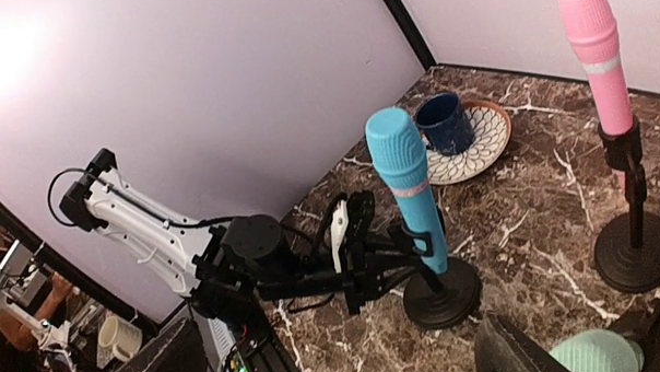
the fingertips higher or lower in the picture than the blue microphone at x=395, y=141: lower
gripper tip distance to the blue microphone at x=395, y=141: 19 centimeters
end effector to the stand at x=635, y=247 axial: 19 centimeters
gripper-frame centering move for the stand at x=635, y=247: 35 centimeters right, 16 centimeters down
